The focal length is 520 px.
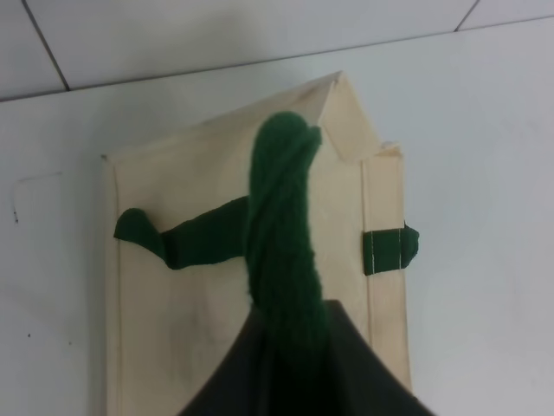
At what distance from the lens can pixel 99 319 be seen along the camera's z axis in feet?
1.551

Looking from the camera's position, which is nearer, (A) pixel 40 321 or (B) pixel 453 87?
(A) pixel 40 321

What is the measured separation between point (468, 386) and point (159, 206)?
1.068 feet

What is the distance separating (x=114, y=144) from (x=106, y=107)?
4.0 centimetres

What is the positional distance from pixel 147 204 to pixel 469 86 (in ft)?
1.175

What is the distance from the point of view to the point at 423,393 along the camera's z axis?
48.2 cm

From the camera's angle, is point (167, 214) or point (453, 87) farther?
point (453, 87)

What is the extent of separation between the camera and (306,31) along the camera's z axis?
1.720 feet

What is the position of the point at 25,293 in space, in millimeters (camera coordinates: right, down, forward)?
(-223, 79, 472)

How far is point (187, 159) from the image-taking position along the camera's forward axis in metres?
0.473

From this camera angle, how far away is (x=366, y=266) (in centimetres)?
48.2

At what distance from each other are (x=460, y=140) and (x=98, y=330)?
399 mm

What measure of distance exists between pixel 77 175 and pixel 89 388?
0.194m

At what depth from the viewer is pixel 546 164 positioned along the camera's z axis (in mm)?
552

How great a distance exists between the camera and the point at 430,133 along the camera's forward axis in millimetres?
548

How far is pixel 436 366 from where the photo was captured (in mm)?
489

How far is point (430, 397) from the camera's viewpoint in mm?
482

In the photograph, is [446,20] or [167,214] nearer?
[167,214]

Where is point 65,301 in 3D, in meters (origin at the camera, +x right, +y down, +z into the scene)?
(-0.188, 0.086, 0.474)

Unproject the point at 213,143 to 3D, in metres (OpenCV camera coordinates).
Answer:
(-0.056, -0.055, 0.469)

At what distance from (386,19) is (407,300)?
0.280 meters
